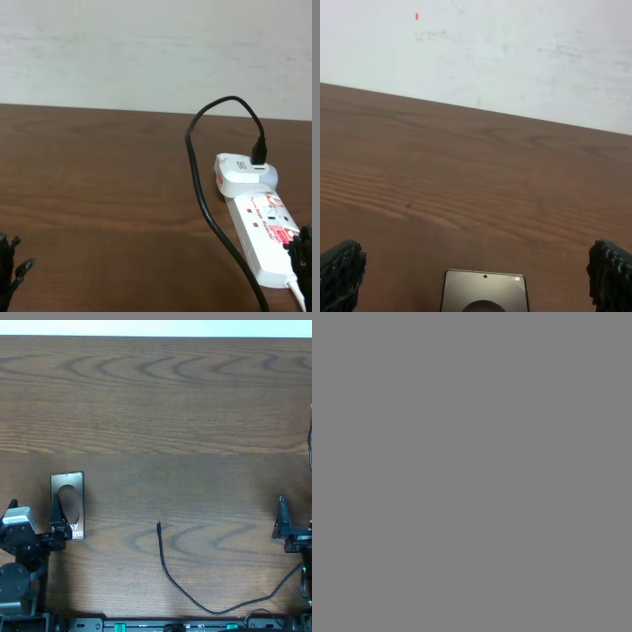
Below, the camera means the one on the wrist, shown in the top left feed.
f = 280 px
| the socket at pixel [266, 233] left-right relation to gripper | right |
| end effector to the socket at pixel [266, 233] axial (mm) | 168 |
